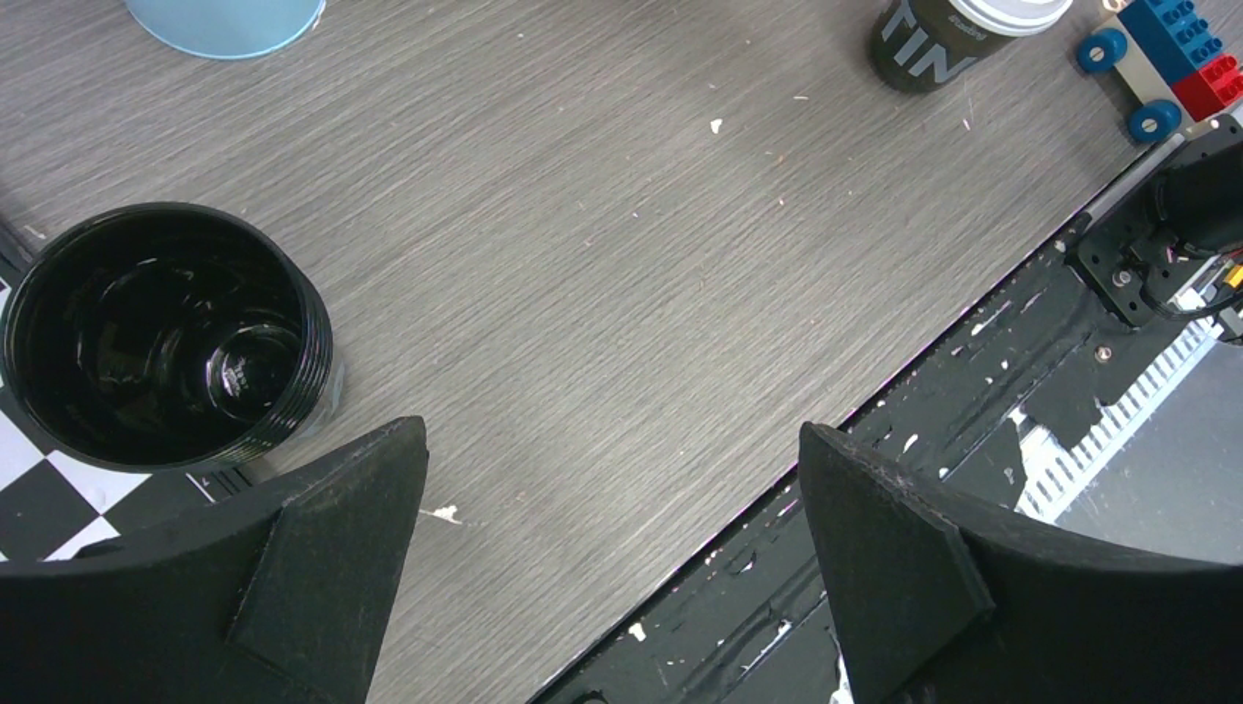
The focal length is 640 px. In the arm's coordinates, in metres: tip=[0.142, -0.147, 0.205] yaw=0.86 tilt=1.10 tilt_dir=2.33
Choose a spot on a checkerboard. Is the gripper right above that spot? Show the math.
Checkerboard: at (71, 505)
Going straight down, the gripper lands at: (544, 467)
Gap right in the picture ≈ -0.208 m
Gap up in the picture ≈ -0.021 m
Picture right, in the arm's axes = (cos(yaw), sin(yaw)) = (cos(0.86), sin(0.86)) = (0.652, 0.758)
Picture up, in the arm's axes = (-sin(yaw), cos(yaw)) = (-0.758, 0.652)
Move = gap right × picture right + gap up × picture up = -0.208 × (0.652, 0.758) + (-0.021) × (-0.758, 0.652) = (-0.120, -0.171) m
Target = tip + move = (0.142, -0.147) + (-0.120, -0.171) = (0.022, -0.318) m
Distance to move = √((-0.120)² + (-0.171)²) = 0.209 m
Lined up (within 0.02 m)? 0.209 ≥ 0.02, so no
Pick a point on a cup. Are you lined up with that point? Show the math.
Cup: at (934, 35)
Going straight down, the gripper lands at: (544, 467)
Gap right in the picture ≈ 0.214 m
Gap up in the picture ≈ 0.246 m
Picture right, in the arm's axes = (cos(yaw), sin(yaw)) = (cos(0.86), sin(0.86)) = (0.652, 0.758)
Picture up, in the arm's axes = (-sin(yaw), cos(yaw)) = (-0.758, 0.652)
Move = gap right × picture right + gap up × picture up = 0.214 × (0.652, 0.758) + 0.246 × (-0.758, 0.652) = (-0.047, 0.323) m
Target = tip + move = (0.142, -0.147) + (-0.047, 0.323) = (0.095, 0.176) m
Distance to move = √((-0.047)² + 0.323²) = 0.326 m
Lined up (within 0.02 m)? 0.326 ≥ 0.02, so no
